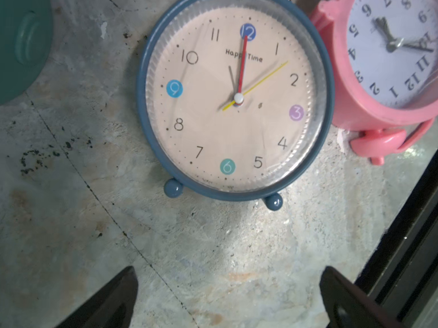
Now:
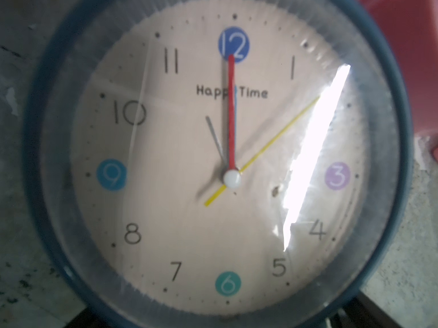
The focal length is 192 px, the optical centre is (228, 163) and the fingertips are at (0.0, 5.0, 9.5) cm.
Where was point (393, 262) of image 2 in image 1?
[314, 211]
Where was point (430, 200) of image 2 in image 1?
[345, 174]
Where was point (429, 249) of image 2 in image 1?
[340, 210]
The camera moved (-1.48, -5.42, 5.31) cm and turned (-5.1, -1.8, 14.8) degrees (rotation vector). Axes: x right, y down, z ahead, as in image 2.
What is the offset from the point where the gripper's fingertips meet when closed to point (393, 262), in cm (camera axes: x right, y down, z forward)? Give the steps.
In image 1: (314, 211)
Lens distortion: small
Corrected for the turn = (314, 211) rotated by (5.1, 1.8, -14.8) degrees = (327, 170)
Disparity in y = 170 - 262 = -92 px
Pixels from centre = 170 - 163 = 7 px
Depth = (focal length × move down - pixels from centre × move ahead) / disparity = (192 × (-5.42) - 7 × 5.31) / (-92) = (-1040.64 - 37.17) / (-92) = -1077.81 / (-92) = 11.7 cm
Right of the camera ≈ 10.1 cm
Down from the camera ≈ 5.6 cm
Offset = (right, down, depth) - fingertips = (10.1, 5.6, 11.7) - (0.0, 5.0, 9.5) = (10.1, 0.6, 2.2) cm
Is that point where the fingertips would close? no
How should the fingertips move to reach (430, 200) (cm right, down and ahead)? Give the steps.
In image 1: (345, 174)
Lens distortion: small
Corrected for the turn = (345, 174) rotated by (5.1, 1.8, -14.8) degrees = (351, 125)
Disparity in x = 351 - 430 = -79 px
Pixels from centre = 351 - 228 = 123 px
Depth = (focal length × move right - pixels from centre × move ahead) / disparity = (192 × (-1.48) - 123 × 5.31) / (-79) = (-284.16 - 653.13) / (-79) = -937.29 / (-79) = 11.9 cm
Right of the camera ≈ 12.6 cm
Down from the camera ≈ 2.1 cm
Offset = (right, down, depth) - fingertips = (12.6, 2.1, 11.9) - (0.0, 5.0, 9.5) = (12.6, -2.9, 2.4) cm
Is that point where the fingertips would close? no
